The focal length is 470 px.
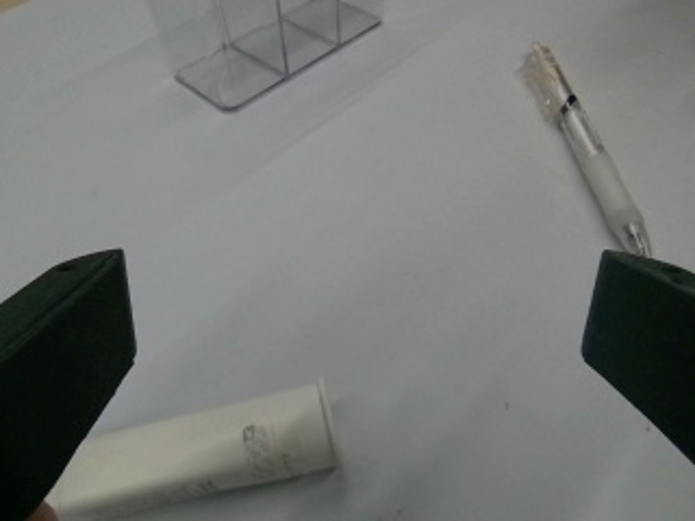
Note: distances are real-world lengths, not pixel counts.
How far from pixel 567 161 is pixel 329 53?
14.9cm

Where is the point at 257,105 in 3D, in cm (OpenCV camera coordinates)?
(-5.0, -8.5, 25.7)

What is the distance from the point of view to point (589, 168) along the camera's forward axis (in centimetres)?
21.2

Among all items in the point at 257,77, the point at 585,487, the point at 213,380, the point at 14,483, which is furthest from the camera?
the point at 257,77

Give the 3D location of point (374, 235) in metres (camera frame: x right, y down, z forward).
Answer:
(0.011, -0.011, 0.200)

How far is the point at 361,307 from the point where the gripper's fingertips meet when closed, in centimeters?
6.7

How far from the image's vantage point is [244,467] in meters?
0.128

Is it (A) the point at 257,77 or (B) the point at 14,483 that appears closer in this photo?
(B) the point at 14,483

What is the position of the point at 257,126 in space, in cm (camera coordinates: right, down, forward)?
(-4.8, -7.0, 24.6)

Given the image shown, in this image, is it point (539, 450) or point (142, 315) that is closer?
point (539, 450)

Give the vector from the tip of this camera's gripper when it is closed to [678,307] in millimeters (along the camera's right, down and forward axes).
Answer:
(48, 0, -37)

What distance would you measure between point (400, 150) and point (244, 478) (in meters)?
0.162

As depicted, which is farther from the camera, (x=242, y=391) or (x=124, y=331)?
(x=242, y=391)

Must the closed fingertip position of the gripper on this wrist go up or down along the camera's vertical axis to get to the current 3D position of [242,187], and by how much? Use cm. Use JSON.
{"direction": "up", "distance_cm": 4.2}

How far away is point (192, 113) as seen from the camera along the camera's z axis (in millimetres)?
255

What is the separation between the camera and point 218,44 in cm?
22.3

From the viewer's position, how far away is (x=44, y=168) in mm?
233

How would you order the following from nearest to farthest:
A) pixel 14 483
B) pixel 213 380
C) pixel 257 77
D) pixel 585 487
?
pixel 14 483
pixel 585 487
pixel 213 380
pixel 257 77

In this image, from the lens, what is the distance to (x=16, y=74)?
0.934 ft

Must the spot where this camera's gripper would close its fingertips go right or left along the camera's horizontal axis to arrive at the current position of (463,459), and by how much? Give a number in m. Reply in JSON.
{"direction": "right", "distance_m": 0.032}

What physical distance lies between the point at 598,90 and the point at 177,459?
26.2 centimetres

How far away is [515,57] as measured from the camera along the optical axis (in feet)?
0.899

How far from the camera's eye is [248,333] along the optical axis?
0.175 metres

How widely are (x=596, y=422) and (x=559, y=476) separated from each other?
0.022 m

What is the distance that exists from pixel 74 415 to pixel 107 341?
0.013 meters

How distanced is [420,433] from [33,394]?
117 mm

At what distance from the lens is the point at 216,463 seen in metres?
0.127
